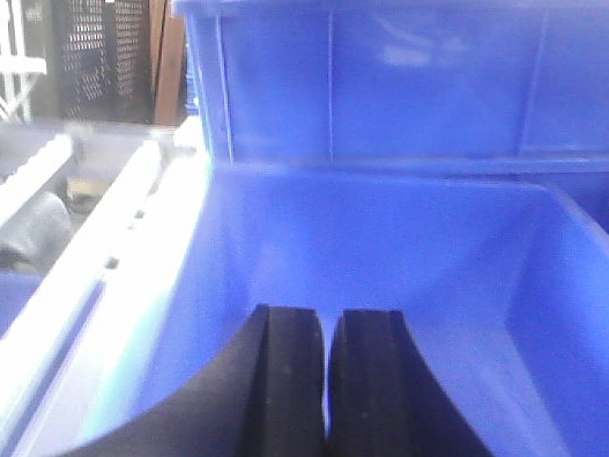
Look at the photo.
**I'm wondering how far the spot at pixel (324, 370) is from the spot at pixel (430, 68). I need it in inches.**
Roughly 19 in.

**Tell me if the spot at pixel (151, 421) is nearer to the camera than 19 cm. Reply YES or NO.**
YES.

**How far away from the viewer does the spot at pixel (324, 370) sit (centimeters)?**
Roughly 10 cm.

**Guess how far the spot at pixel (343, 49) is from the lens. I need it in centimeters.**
Roughly 51 cm.

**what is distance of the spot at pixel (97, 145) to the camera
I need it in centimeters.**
Roughly 101 cm.

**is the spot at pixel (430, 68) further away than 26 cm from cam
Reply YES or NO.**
YES.

